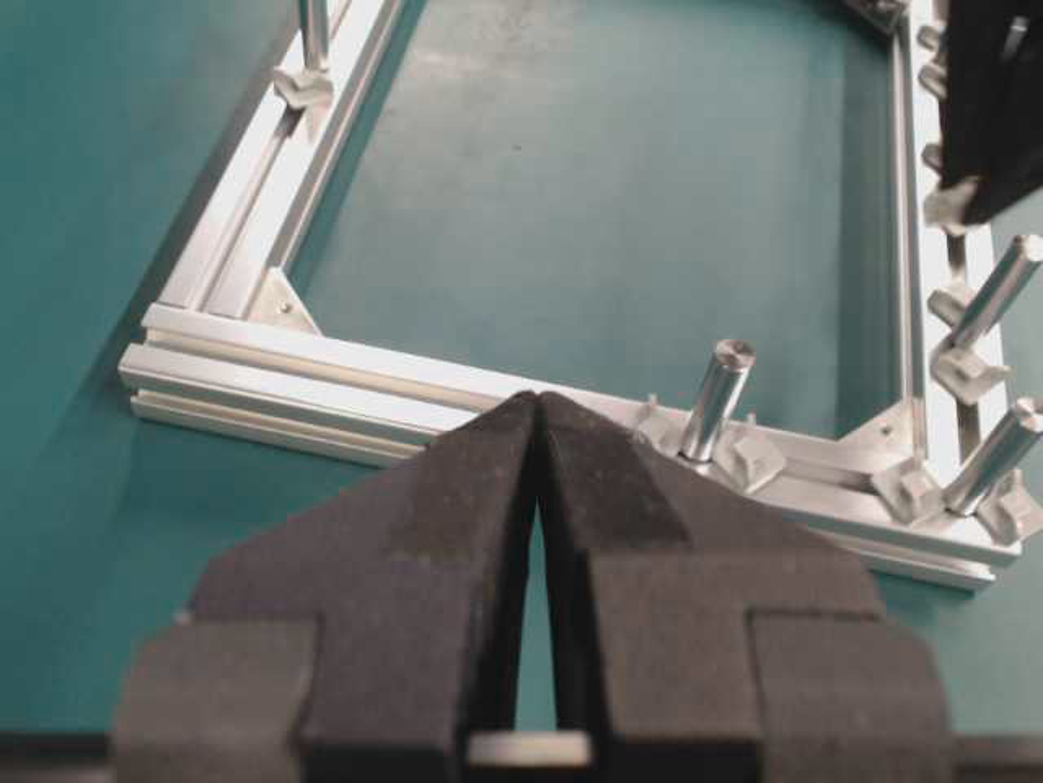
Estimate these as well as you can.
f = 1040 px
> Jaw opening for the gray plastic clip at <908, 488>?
It measures about 1.7 centimeters.
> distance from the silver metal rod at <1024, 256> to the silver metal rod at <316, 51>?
About 28.0 centimeters, straight-line.
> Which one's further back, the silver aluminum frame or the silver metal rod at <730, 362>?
It's the silver aluminum frame.
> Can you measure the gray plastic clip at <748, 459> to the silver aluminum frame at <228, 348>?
Looks like 17.7 centimeters.
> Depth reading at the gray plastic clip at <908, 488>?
Maybe 33.3 centimeters.
